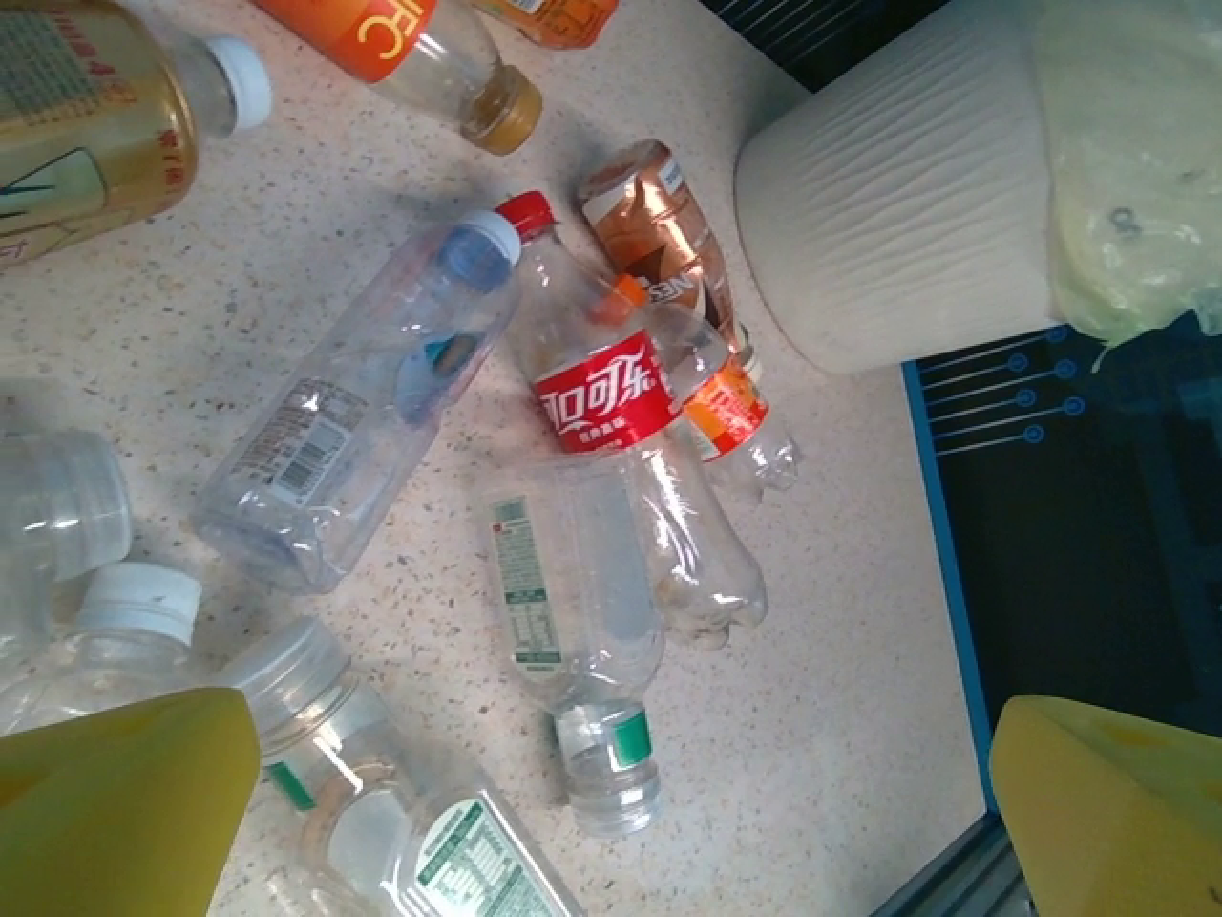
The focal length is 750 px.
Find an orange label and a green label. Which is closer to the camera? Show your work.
Orange label: pixel (728, 409), depth ≈ 41.7 cm
Green label: pixel (531, 625), depth ≈ 31.0 cm
Depths: 31.0 < 41.7
Answer: green label
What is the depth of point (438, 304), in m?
0.296
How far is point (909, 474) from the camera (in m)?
0.707
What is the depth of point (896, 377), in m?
0.734
